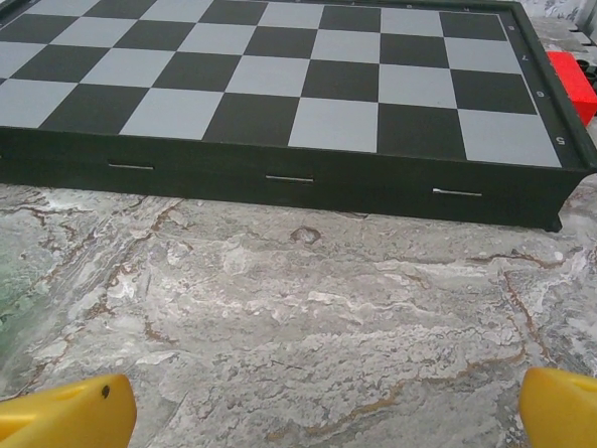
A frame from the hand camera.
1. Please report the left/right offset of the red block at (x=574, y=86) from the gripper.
14.9 cm right
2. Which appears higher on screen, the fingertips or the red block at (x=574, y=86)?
the red block at (x=574, y=86)
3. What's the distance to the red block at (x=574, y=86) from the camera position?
~23.1 cm
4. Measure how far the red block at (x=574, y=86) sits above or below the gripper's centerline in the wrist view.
5.7 cm up
